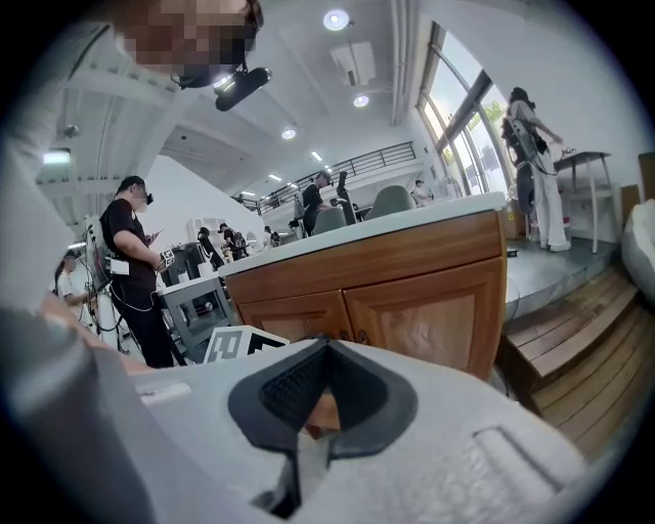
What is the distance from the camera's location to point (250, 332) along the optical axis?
0.160 metres

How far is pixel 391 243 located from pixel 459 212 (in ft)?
0.381

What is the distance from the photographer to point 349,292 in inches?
10.20

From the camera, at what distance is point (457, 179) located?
323.7 cm

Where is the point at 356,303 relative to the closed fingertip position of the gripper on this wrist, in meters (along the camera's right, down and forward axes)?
(0.054, 0.013, 0.154)

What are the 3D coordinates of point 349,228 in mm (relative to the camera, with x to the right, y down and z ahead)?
(32, -58, 239)

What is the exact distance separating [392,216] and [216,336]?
0.966 feet

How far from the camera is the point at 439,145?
3.421 metres

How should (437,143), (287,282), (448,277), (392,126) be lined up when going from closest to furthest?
(448,277)
(287,282)
(437,143)
(392,126)

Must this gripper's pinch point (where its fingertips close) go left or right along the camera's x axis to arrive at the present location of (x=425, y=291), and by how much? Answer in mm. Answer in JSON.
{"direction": "right", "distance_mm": 160}

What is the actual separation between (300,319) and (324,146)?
6575mm

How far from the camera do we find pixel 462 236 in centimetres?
19.0

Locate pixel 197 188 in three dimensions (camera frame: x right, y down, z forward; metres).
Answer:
(-3.337, -1.939, 2.981)

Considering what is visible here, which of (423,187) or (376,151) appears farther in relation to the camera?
(376,151)

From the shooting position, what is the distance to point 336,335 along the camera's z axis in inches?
11.24

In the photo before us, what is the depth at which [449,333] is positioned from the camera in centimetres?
22.7

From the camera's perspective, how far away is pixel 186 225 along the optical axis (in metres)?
2.663

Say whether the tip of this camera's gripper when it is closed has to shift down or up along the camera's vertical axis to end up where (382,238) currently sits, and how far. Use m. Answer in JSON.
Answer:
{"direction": "up", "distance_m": 0.093}

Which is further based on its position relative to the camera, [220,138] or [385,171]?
[385,171]

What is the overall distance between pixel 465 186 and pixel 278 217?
6.343 m

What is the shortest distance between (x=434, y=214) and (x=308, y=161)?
667.8 cm

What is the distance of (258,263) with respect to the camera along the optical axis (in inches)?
11.91

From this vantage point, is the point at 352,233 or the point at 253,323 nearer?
the point at 352,233

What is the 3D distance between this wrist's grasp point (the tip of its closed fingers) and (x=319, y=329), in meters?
0.203

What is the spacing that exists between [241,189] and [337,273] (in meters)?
7.003

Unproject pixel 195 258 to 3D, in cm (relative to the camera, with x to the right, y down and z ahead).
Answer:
(-196.4, -10.3, 187.7)

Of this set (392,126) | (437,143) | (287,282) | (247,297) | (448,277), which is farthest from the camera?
(392,126)
